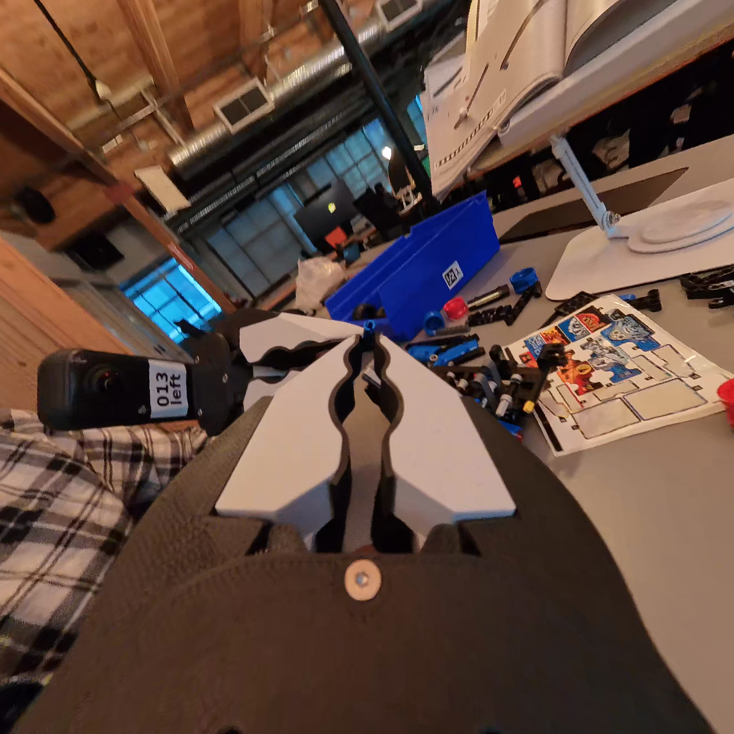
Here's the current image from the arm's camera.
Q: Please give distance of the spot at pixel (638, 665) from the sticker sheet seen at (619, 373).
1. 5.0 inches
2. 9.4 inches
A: 2
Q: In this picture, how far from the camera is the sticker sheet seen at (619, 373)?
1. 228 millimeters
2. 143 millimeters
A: 1
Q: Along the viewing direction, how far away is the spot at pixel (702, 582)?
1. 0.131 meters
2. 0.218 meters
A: 1
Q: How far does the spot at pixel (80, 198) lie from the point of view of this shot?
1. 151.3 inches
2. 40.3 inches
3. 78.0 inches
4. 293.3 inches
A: 1
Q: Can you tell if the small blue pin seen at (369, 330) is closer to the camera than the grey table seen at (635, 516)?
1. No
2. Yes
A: 2
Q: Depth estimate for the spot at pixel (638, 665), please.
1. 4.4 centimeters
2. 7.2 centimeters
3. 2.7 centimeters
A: 1
